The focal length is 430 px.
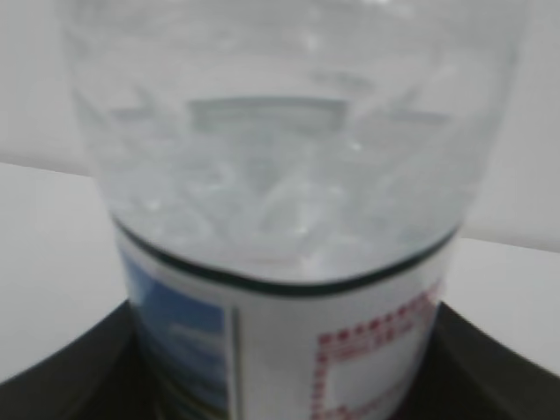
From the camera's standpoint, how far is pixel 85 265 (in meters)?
0.336

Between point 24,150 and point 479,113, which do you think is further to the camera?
point 24,150

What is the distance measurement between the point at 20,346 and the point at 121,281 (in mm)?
73

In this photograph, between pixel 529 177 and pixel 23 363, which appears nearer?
pixel 23 363

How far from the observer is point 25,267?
0.331 meters

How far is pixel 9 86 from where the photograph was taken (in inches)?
15.82

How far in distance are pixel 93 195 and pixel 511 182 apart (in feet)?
1.224

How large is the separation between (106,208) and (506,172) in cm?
34.7

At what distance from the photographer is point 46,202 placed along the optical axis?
1.317 feet

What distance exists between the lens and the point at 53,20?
354 mm

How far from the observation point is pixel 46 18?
355 mm

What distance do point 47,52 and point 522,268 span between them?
1.436ft

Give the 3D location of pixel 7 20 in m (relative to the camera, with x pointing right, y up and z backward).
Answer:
(-0.230, 0.160, -0.362)

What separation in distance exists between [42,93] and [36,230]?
0.129 meters

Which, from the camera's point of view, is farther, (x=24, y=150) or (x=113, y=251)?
(x=24, y=150)

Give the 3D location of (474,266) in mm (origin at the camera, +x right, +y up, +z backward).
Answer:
(157, -45, -355)

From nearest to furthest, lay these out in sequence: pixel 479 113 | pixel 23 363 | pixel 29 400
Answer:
pixel 29 400 < pixel 23 363 < pixel 479 113

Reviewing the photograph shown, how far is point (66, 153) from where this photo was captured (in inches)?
17.11

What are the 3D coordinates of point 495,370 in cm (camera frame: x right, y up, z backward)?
(3.5, -2.6, -7.2)

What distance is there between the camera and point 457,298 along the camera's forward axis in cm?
32.3

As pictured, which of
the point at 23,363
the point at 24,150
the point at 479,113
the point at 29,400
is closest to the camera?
the point at 29,400

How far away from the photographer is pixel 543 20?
28.5 centimetres

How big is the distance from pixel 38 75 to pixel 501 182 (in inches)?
16.22
